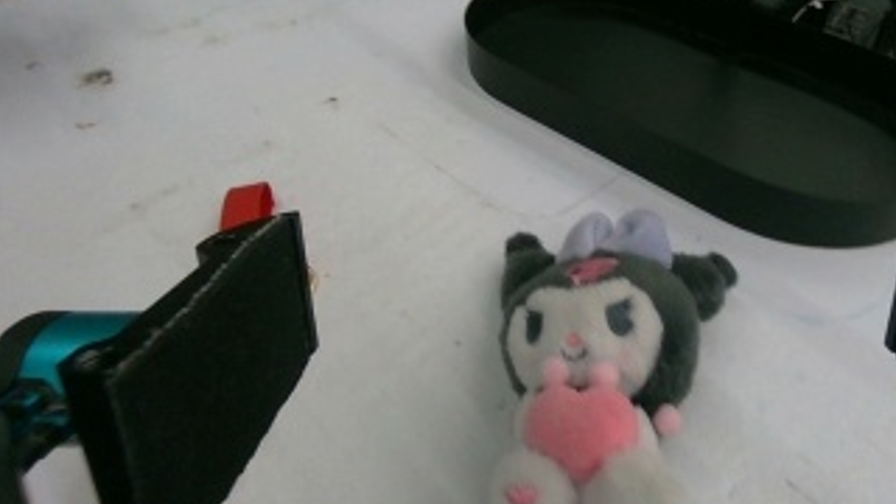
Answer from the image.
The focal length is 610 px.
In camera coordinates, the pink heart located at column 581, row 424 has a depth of 16 centimetres.
